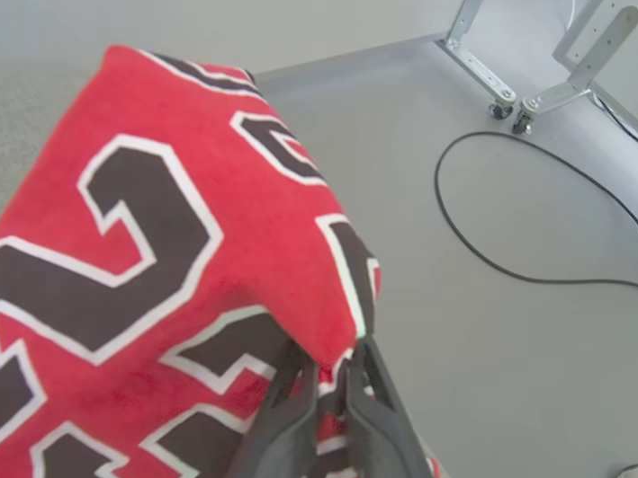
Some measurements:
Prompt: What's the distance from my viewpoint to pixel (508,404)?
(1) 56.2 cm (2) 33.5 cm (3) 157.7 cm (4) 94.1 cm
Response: (1) 56.2 cm

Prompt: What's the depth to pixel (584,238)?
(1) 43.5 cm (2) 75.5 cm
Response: (2) 75.5 cm

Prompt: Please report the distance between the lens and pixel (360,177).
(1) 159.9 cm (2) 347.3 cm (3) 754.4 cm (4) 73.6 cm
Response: (4) 73.6 cm

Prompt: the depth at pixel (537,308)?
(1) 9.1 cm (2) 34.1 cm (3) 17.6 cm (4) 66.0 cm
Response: (4) 66.0 cm

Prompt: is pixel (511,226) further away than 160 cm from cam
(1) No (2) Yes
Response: (1) No

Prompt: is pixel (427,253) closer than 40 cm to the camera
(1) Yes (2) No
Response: (2) No

